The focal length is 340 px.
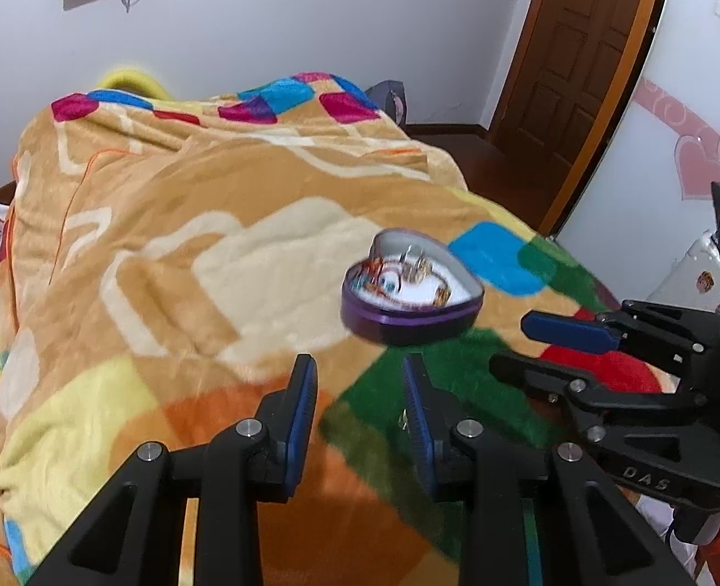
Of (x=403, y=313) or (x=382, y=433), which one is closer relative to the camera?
(x=382, y=433)

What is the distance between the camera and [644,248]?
2.800 ft

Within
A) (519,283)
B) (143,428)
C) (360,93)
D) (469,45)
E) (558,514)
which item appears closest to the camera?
(558,514)

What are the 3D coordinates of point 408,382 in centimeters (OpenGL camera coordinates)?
(1.5, -2.8, -10.3)

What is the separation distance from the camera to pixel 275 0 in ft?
2.998

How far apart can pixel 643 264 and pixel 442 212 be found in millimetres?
1050

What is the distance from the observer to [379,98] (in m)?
1.307

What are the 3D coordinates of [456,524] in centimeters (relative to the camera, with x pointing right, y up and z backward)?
(5.2, -12.7, -14.7)

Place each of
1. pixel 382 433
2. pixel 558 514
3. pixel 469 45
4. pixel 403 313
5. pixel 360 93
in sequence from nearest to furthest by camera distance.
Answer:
pixel 558 514
pixel 382 433
pixel 403 313
pixel 360 93
pixel 469 45

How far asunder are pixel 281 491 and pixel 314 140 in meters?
0.618

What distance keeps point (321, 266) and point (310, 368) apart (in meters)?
0.177

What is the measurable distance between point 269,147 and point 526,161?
6.421 ft

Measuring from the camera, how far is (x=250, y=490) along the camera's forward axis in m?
0.063

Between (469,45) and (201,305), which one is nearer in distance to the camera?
(201,305)

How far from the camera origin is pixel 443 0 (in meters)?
1.174

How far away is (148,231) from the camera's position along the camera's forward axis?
0.868ft

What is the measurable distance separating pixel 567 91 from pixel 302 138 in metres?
1.677

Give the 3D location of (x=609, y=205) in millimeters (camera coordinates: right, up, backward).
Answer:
(894, 303, -934)

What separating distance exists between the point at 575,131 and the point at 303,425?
2.008m

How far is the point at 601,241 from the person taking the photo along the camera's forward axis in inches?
39.86

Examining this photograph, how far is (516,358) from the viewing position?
5.71 inches

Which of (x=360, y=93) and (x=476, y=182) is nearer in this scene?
(x=360, y=93)

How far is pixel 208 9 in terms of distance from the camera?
2.692 ft
